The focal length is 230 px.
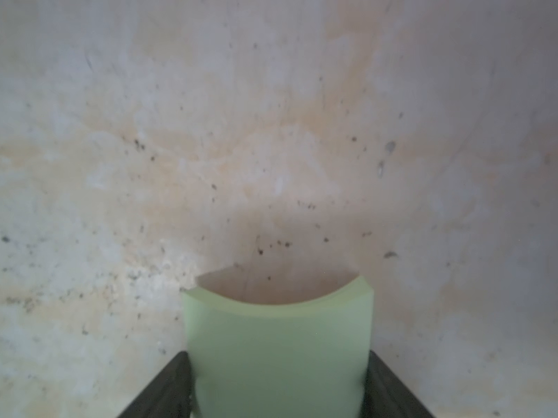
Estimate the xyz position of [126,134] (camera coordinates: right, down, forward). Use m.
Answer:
(-0.052, -0.024, 0.081)

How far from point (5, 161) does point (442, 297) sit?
0.165m

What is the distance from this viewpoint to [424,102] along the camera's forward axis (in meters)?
0.080

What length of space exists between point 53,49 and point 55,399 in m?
0.126

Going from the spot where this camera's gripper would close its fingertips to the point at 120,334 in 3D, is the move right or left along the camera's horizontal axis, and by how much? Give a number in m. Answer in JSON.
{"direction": "left", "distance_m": 0.063}

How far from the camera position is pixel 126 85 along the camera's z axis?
79 mm

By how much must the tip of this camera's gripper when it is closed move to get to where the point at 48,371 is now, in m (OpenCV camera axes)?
(-0.095, 0.008, 0.001)

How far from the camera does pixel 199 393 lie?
8.0 centimetres

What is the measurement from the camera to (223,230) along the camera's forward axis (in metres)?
0.086

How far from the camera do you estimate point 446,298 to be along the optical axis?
0.089 metres

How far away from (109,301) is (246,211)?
6.3cm

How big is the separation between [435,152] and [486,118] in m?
0.019

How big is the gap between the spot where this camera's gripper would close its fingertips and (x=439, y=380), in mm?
67

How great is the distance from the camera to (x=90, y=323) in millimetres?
90

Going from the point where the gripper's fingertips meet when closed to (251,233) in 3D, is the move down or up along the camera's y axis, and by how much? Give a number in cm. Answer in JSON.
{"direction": "up", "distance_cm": 4.6}

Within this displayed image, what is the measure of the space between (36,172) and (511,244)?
173 millimetres

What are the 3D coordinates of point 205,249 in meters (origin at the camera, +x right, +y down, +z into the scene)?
(-0.027, 0.014, 0.086)

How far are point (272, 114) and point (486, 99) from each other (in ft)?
0.234

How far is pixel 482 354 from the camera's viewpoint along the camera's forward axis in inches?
3.62

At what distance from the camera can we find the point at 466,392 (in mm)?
94

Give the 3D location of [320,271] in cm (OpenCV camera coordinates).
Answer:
(1.6, 2.2, 8.7)

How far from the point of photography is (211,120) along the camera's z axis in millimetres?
81
